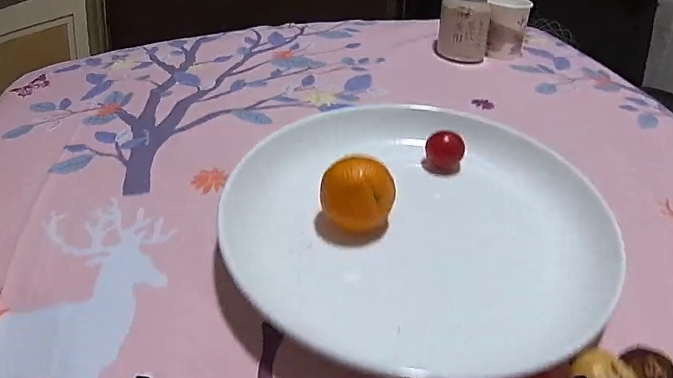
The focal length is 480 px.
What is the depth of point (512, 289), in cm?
28.0
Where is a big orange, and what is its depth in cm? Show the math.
Position in the image: (356, 189)
Edge pixels: (357, 155), (357, 232)
Size in the image = 232 - 155 = 77 px
Real size ~ 4.8 cm
Distance from the camera = focal length * real size / size in the image = 480 * 4.8 / 77 = 29.9 cm
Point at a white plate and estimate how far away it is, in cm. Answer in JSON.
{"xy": [493, 269], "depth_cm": 29.2}
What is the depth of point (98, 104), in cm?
45.8
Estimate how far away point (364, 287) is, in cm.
27.4
